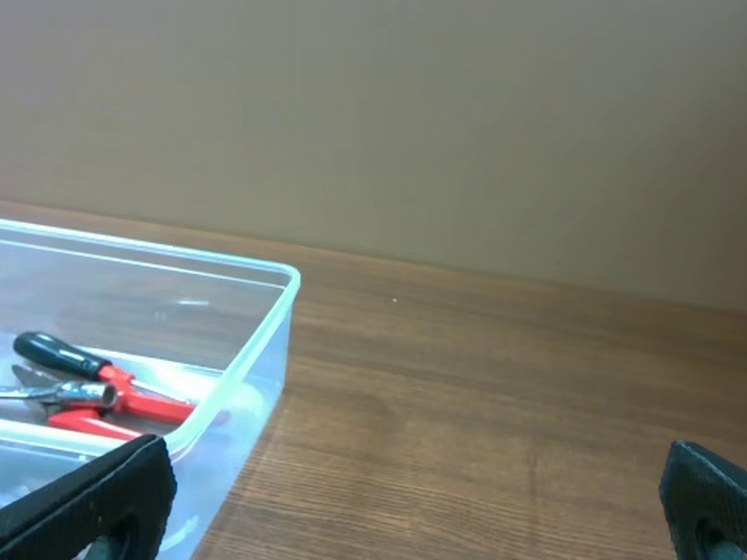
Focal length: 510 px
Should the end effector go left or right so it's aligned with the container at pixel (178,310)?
Left, that's it.
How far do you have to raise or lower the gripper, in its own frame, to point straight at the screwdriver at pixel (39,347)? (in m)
You'd move 0.131 m down.
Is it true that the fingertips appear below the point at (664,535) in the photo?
No.
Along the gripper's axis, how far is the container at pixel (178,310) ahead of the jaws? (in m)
That'd be 0.264 m.
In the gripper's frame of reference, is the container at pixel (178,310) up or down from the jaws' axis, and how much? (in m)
Move the gripper 0.110 m down.
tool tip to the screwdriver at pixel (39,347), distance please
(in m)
Approximately 0.396 m.
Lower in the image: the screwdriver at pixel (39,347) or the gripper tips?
In the image, the gripper tips appear lower than the screwdriver at pixel (39,347).
